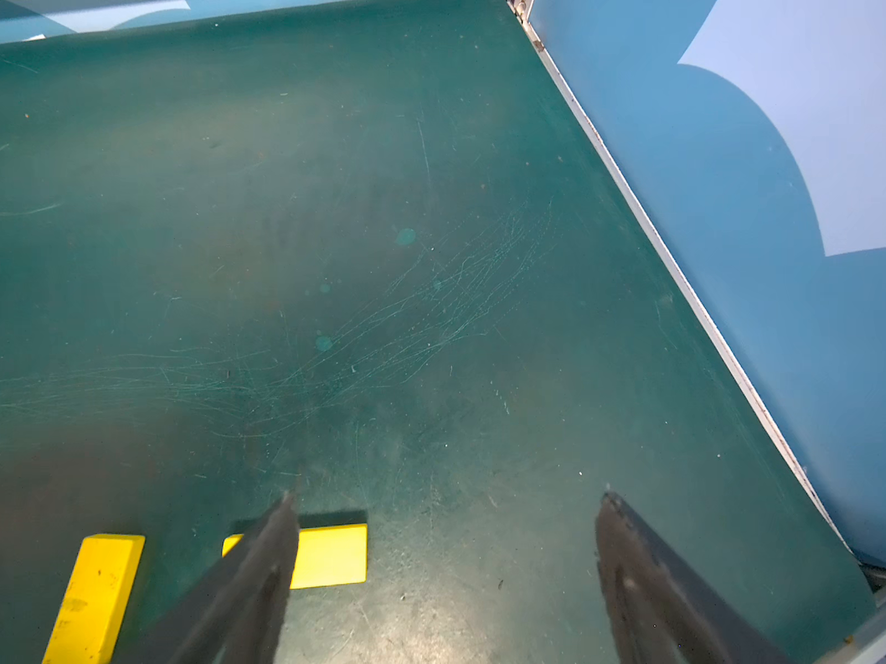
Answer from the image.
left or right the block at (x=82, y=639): left
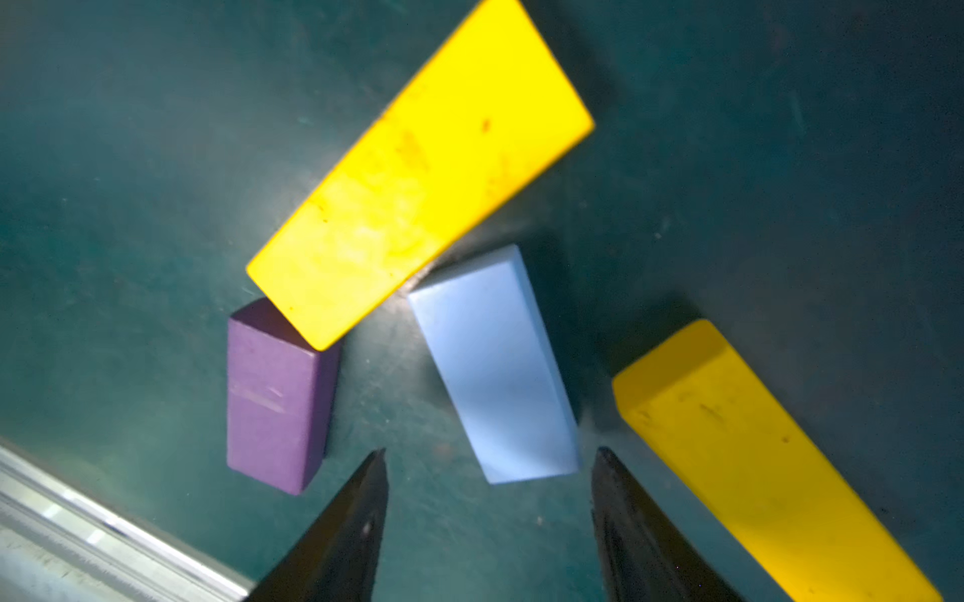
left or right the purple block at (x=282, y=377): left
